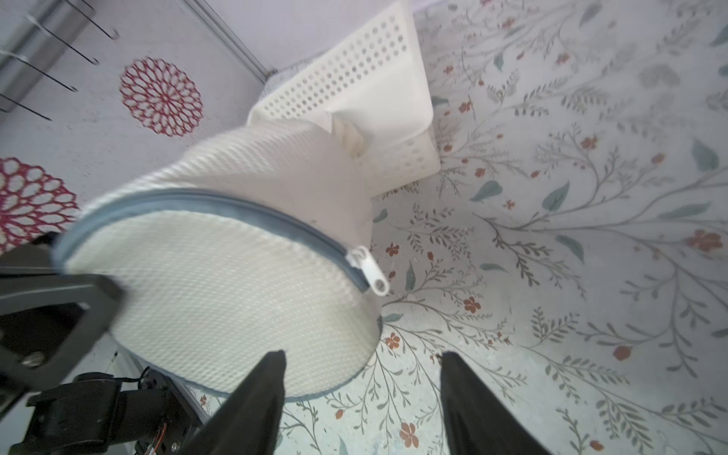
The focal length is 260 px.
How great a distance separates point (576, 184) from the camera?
237mm

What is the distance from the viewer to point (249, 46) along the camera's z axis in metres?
0.750

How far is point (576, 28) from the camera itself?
0.297 metres

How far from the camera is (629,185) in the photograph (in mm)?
215

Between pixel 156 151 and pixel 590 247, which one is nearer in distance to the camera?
pixel 590 247

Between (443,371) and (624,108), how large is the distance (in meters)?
0.300

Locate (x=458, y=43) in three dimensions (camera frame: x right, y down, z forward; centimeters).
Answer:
(15.1, -25.9, 39.2)

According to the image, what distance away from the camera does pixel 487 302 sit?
23.8 cm

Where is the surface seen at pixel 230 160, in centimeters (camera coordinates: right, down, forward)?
(-6.3, -2.8, 12.4)

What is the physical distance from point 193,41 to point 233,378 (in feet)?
2.741

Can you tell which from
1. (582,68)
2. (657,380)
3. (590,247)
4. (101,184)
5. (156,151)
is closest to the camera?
(657,380)

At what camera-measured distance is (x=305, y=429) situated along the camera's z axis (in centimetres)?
28.4

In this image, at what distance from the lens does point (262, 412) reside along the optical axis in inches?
3.10

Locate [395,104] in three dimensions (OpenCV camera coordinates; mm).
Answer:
(56, -179, 411)

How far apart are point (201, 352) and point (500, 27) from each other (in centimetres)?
48.9

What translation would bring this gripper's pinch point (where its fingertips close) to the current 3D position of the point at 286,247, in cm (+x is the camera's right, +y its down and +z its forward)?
(-3.5, -4.0, 2.1)

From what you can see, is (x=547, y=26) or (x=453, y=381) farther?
(x=547, y=26)

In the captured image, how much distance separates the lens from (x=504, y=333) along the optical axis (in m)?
0.222

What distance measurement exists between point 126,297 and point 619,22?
486mm

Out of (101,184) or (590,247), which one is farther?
(101,184)

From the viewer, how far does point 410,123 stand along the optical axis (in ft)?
1.240

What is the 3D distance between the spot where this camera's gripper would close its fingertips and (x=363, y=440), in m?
0.214

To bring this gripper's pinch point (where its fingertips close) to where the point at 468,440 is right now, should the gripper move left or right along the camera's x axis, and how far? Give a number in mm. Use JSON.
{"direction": "right", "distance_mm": 31}

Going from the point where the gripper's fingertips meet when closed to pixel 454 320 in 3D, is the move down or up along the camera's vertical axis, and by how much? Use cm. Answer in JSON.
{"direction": "down", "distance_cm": 3.8}

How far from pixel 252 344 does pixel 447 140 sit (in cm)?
30.5

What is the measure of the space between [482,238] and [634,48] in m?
0.233

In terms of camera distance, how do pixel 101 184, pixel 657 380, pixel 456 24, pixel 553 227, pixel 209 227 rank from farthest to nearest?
pixel 101 184 > pixel 456 24 > pixel 553 227 > pixel 657 380 > pixel 209 227
